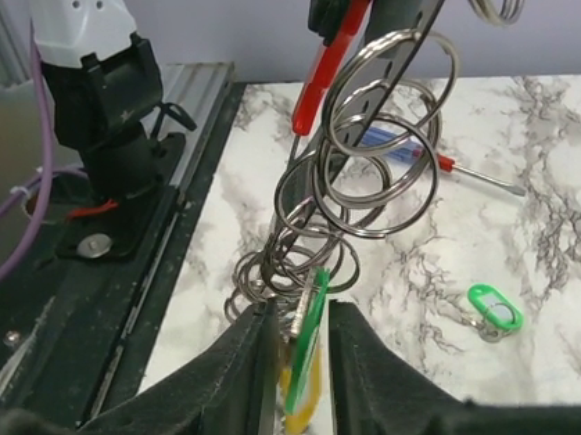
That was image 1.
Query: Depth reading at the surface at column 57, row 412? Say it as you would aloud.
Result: Thirty-six centimetres
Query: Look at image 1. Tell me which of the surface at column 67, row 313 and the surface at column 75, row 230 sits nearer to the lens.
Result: The surface at column 67, row 313
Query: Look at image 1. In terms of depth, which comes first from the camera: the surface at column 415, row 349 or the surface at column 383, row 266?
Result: The surface at column 415, row 349
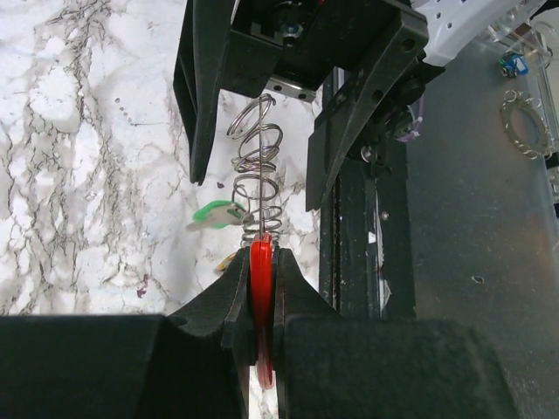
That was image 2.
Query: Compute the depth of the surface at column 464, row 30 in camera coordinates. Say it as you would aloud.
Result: Thirty-seven centimetres
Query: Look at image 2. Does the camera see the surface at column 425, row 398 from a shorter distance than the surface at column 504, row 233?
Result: Yep
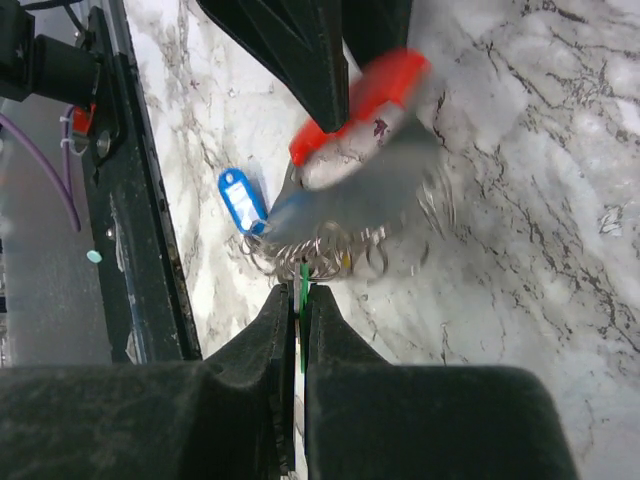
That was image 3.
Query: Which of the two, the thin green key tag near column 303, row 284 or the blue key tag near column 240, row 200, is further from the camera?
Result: The blue key tag
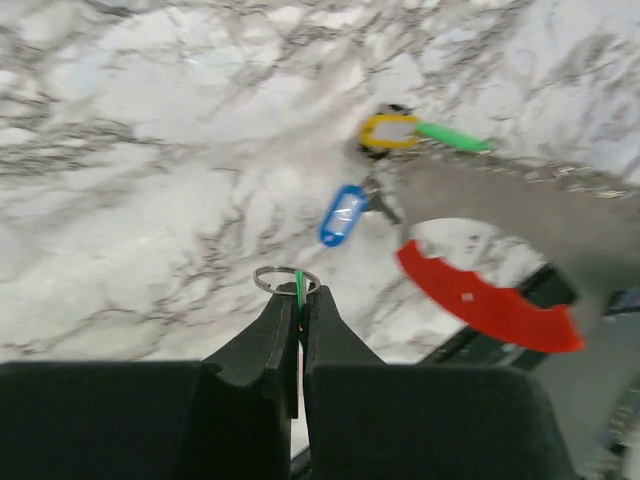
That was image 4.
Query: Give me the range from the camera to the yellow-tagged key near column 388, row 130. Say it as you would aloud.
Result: Twenty-seven centimetres
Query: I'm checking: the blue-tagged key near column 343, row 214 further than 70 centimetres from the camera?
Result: Nope
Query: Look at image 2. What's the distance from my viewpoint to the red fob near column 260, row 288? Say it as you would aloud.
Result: Eleven centimetres
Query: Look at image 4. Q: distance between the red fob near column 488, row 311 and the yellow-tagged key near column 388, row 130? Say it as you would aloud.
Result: Fourteen centimetres
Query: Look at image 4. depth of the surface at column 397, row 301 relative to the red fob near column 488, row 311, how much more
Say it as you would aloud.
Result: Fifteen centimetres
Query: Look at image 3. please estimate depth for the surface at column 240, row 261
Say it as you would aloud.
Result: Twenty-eight centimetres
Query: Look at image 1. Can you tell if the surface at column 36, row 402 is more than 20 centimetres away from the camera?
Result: Yep
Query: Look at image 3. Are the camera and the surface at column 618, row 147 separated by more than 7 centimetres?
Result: Yep
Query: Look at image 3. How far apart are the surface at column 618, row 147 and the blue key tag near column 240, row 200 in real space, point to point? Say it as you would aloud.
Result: Twenty-one centimetres
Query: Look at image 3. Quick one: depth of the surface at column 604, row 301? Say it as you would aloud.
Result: Fifteen centimetres
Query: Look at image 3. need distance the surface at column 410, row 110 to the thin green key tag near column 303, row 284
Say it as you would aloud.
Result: Twelve centimetres
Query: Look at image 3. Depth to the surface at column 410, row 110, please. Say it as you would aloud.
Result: Twenty centimetres
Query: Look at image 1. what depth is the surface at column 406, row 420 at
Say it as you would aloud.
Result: Seven centimetres
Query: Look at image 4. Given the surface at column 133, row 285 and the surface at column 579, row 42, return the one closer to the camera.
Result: The surface at column 133, row 285
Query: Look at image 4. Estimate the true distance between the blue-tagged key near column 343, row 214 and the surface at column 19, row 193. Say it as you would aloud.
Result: Nineteen centimetres
